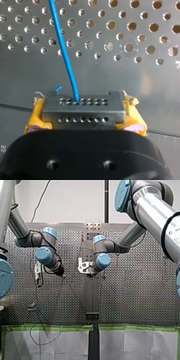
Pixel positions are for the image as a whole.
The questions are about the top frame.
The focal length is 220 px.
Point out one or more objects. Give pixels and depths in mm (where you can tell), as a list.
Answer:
- perforated table (168,34): 210 mm
- blue cable (63,52)
- grey connector (83,107): 117 mm

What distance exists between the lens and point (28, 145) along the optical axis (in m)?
0.081

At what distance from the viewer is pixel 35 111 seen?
0.410ft

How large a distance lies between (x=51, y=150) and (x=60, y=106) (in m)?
0.041

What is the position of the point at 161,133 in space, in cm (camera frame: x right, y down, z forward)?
(7.2, 4.3, 22.8)

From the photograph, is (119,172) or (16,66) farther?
(16,66)

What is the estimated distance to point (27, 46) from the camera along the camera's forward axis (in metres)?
0.248

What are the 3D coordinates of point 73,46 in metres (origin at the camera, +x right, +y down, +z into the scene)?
(-0.017, -0.045, 0.233)

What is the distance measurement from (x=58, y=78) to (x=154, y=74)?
100 millimetres

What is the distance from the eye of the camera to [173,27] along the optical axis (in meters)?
0.209

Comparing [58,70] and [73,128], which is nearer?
[73,128]

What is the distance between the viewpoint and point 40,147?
0.261ft

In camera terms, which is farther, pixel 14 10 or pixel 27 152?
pixel 14 10

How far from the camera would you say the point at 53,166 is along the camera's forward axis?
0.246ft

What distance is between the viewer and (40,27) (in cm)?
23.8

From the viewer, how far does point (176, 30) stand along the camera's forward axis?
0.209 meters

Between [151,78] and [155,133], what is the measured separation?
56mm

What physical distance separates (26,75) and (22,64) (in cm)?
1.3
